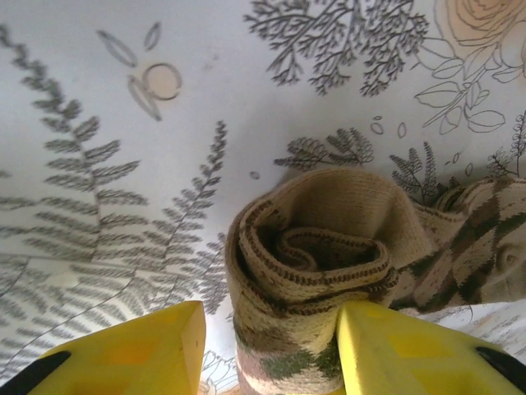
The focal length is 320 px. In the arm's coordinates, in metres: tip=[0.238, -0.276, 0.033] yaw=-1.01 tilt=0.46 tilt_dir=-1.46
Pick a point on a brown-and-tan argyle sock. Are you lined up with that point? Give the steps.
Brown-and-tan argyle sock: at (312, 256)
Spot straight below the gripper: (271, 315)
Offset right in the image ≈ 0.015 m
Offset up in the image ≈ 0.014 m
Image right, in the arm's axes = (cos(yaw), sin(yaw)) = (cos(-1.01), sin(-1.01)) = (0.532, -0.847)
Image up, in the arm's axes = (-sin(yaw), cos(yaw)) = (0.847, 0.532)
Move = offset right * image right + offset up * image up = 0.015 * (0.532, -0.847) + 0.014 * (0.847, 0.532) = (0.020, -0.005) m
Target = tip + move = (0.238, -0.276) + (0.020, -0.005) = (0.258, -0.281) m
Length of the move = sqrt(0.020^2 + (-0.005)^2) = 0.021 m
Lined up (within 0.02 m)? 0.021 >= 0.02, so no
